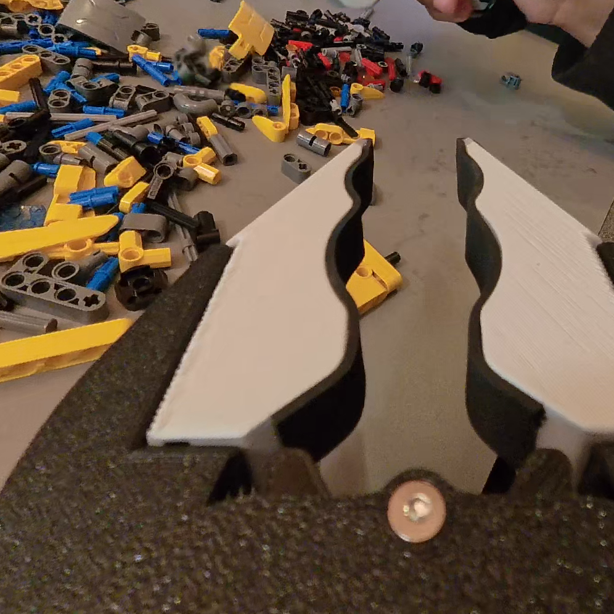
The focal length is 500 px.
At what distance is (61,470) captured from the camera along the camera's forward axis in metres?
0.073

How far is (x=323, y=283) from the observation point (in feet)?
0.288

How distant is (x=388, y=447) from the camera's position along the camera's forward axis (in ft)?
0.538

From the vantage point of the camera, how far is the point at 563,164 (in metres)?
0.267

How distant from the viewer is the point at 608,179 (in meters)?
0.262

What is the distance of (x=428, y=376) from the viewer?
17.9cm

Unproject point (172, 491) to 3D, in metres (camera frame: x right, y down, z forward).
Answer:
(-0.014, 0.019, 0.068)

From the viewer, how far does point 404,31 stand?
1.148 ft

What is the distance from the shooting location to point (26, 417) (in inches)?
6.49

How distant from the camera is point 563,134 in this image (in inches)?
11.34

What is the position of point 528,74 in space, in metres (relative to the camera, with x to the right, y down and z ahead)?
(0.174, -0.182, 0.336)

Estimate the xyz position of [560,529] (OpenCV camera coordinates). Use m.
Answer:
(0.026, 0.022, 0.052)
